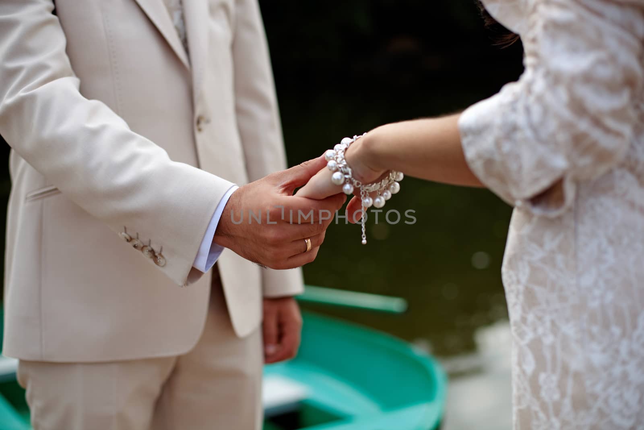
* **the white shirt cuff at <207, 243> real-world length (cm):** 10
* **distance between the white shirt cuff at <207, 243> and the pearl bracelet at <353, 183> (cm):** 18
